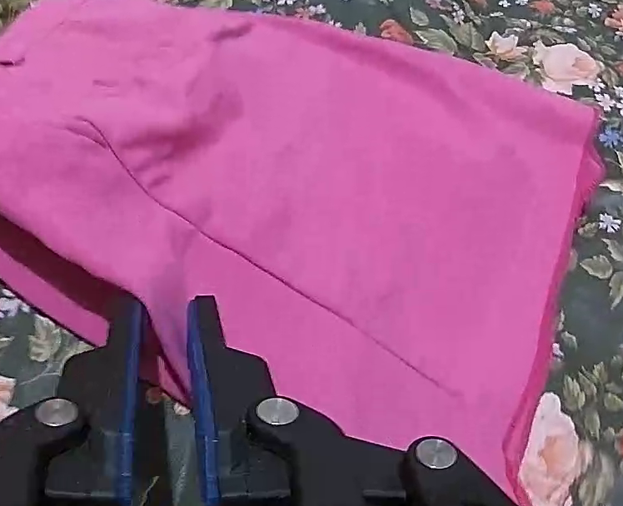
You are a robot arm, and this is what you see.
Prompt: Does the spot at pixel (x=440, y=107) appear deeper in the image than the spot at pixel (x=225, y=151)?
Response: Yes

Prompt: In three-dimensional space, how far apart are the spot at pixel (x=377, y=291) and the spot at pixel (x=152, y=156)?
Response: 3.8 inches

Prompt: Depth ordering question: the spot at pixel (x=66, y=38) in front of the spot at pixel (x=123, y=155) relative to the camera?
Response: No

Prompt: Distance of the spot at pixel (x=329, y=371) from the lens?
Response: I'd say 6.4 inches.

